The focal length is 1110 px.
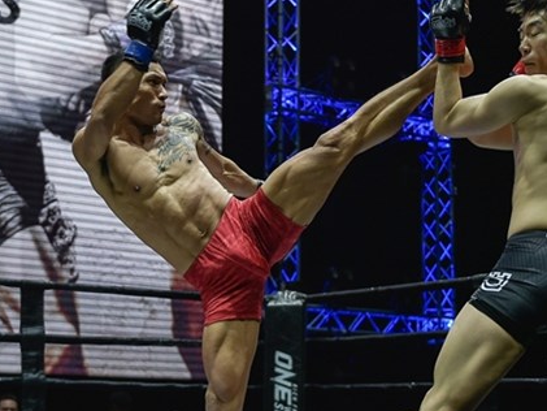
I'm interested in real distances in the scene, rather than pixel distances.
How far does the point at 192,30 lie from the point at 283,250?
360cm

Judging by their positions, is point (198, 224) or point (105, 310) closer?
point (198, 224)

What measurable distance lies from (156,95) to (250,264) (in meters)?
0.64

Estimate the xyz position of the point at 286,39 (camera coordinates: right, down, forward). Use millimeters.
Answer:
(88, -1114, 7471)

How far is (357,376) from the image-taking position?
28.7 feet

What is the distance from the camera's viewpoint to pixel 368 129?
11.1 feet

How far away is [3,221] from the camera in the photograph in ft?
19.8

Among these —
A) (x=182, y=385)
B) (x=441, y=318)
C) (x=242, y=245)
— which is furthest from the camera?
(x=441, y=318)

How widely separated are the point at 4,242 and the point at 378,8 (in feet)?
13.8

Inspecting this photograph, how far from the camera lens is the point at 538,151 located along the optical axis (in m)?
2.55

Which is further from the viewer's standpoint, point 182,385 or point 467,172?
point 467,172

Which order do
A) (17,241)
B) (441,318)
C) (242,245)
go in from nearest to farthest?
1. (242,245)
2. (17,241)
3. (441,318)

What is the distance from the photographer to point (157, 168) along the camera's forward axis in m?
3.55

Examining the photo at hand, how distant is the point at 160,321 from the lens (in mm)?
6527

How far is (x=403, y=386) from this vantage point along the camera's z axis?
4.45m

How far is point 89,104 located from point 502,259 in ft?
13.8

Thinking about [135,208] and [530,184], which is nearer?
[530,184]

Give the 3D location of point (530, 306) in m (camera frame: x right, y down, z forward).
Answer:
(0.57, 0.22, 2.43)

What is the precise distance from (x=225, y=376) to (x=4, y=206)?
312 centimetres

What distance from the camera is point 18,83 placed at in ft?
20.5

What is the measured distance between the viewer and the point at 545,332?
372 cm

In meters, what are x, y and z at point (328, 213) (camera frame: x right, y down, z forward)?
(0.43, 0.07, 8.73)

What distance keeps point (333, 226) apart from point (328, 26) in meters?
1.60
